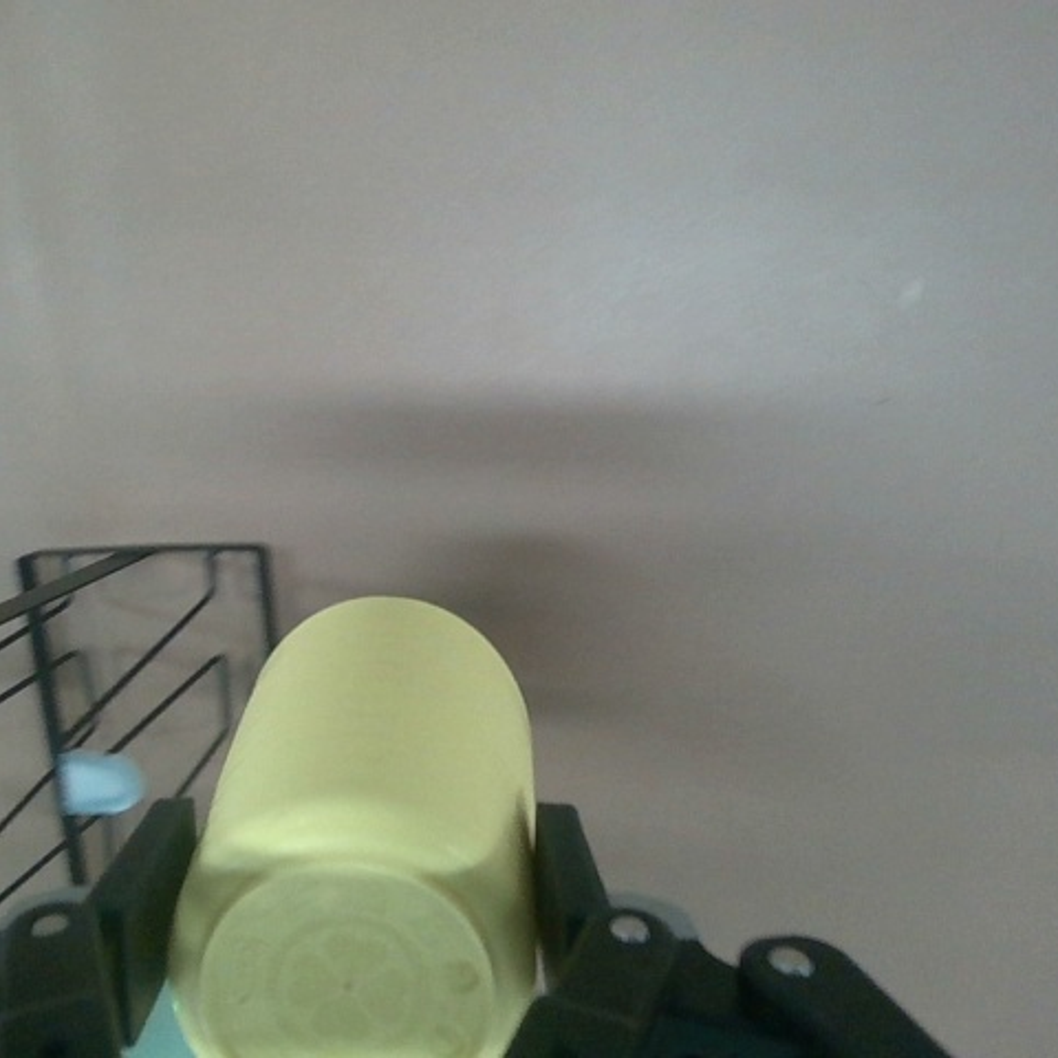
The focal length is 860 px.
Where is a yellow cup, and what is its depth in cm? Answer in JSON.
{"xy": [355, 913], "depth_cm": 12.4}
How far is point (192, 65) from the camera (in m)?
0.37
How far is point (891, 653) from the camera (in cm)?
36.4
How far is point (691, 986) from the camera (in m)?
0.11
